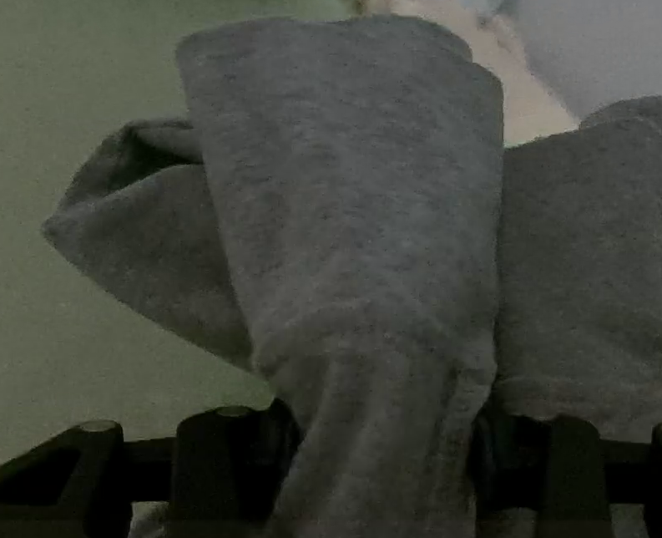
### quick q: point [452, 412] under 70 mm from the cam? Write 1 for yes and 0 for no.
0

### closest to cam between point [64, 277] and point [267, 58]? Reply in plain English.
Comparing point [64, 277] and point [267, 58], the smaller distance from the camera belongs to point [267, 58].

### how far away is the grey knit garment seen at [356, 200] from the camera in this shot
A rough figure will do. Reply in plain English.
The grey knit garment seen at [356, 200] is at a depth of 115 mm.

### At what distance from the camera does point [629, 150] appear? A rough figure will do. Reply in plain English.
The distance from the camera to point [629, 150] is 172 mm.

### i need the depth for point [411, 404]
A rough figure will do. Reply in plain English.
The camera depth at point [411, 404] is 99 mm.

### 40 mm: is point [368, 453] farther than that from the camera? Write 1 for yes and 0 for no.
1

